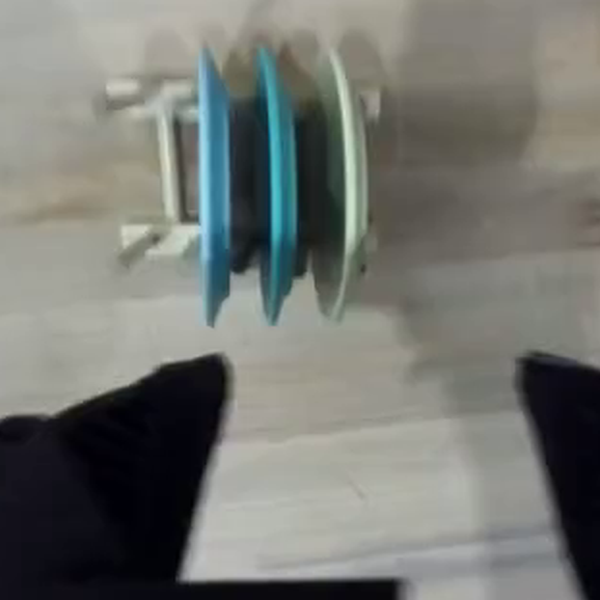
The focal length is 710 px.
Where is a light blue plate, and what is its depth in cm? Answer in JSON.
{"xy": [213, 91], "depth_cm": 25.4}
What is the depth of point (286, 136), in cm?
25.1
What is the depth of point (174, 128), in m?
0.339
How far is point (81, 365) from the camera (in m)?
0.383
